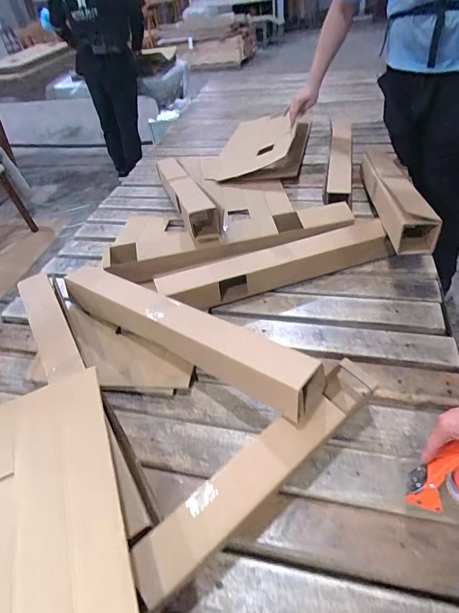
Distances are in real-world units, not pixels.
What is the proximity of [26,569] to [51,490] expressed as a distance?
9.8 cm

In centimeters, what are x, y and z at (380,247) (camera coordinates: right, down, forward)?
(40.3, -15.8, 99.6)

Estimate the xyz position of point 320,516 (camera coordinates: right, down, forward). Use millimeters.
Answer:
(147, 340, 603)

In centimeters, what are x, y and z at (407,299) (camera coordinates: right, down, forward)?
(43.7, -1.8, 91.3)

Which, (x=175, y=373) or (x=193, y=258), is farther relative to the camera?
(x=193, y=258)

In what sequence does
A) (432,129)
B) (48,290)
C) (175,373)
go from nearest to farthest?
(175,373) → (48,290) → (432,129)

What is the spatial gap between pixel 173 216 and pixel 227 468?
0.938 m

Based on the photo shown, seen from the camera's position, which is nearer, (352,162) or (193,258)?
(193,258)

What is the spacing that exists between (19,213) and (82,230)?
1.378 m

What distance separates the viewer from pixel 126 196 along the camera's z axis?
1443 mm

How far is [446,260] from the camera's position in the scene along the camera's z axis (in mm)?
1448

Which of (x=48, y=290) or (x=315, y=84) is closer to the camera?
(x=48, y=290)

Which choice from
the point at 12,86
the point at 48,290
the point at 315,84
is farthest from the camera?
the point at 12,86

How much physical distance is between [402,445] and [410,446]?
0.038 ft

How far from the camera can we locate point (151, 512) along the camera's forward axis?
0.562 m

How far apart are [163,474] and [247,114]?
189.3 cm

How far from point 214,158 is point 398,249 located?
106.8 cm

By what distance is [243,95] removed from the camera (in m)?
2.068

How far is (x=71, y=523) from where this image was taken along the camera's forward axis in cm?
54.1

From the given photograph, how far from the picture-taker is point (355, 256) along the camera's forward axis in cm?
99.9

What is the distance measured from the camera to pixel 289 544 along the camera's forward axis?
582mm

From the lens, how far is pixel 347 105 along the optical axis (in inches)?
70.36

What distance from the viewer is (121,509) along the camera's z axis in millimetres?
555
